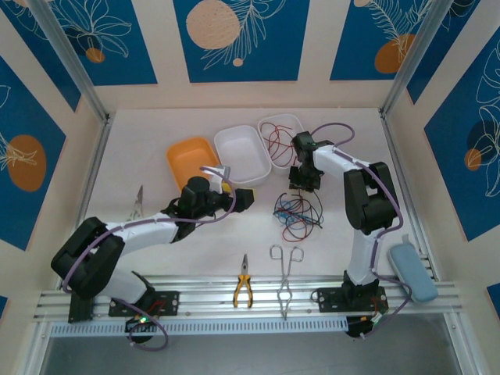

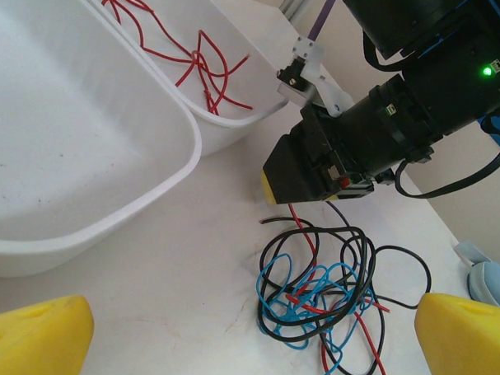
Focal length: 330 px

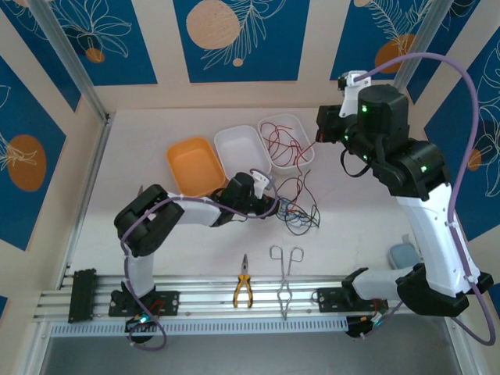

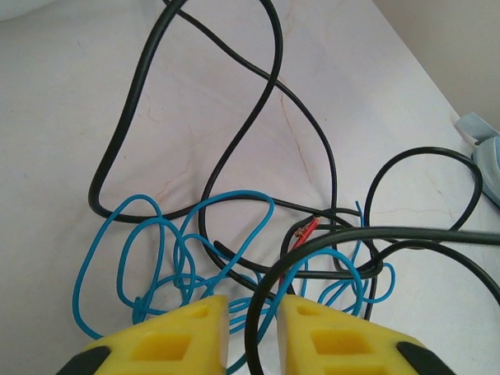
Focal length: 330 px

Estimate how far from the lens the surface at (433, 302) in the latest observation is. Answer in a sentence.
From the lens, the surface at (433, 302) in the latest observation is about 23.4 cm away.
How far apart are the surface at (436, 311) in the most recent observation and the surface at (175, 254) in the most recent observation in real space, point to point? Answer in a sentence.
The Euclidean distance from the surface at (436, 311) in the most recent observation to the surface at (175, 254) in the most recent observation measures 20.0 cm.
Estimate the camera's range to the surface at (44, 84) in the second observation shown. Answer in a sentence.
The camera is separated from the surface at (44, 84) in the second observation shown by 25.6 cm.
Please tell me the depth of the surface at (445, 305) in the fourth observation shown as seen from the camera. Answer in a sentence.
The z-distance from the camera to the surface at (445, 305) in the fourth observation shown is 24.1 cm.
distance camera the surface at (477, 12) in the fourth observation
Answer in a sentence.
The camera's distance to the surface at (477, 12) in the fourth observation comes out to 41.9 cm.
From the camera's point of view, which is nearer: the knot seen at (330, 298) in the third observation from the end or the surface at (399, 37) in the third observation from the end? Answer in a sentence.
Between the knot seen at (330, 298) in the third observation from the end and the surface at (399, 37) in the third observation from the end, the one closer to the camera is the surface at (399, 37) in the third observation from the end.
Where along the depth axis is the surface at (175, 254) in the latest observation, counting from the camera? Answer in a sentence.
The camera's distance to the surface at (175, 254) in the latest observation comes out to 14.0 cm.
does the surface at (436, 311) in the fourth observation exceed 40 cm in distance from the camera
no
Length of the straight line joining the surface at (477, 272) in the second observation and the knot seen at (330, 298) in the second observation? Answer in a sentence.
As the crow flies, the surface at (477, 272) in the second observation to the knot seen at (330, 298) in the second observation is 30.6 cm.
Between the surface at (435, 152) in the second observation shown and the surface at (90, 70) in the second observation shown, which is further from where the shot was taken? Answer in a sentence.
Out of the surface at (90, 70) in the second observation shown and the surface at (435, 152) in the second observation shown, the one further from the camera is the surface at (435, 152) in the second observation shown.
